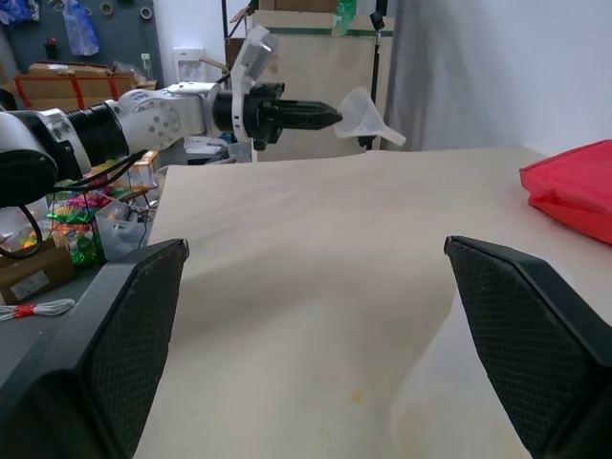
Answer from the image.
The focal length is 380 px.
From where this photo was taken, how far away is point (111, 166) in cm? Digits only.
43

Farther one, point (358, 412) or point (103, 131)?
point (103, 131)

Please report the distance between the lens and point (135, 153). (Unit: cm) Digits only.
40

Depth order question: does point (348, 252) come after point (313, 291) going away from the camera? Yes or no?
Yes

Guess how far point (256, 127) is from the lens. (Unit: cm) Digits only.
42

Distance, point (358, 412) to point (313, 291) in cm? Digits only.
14

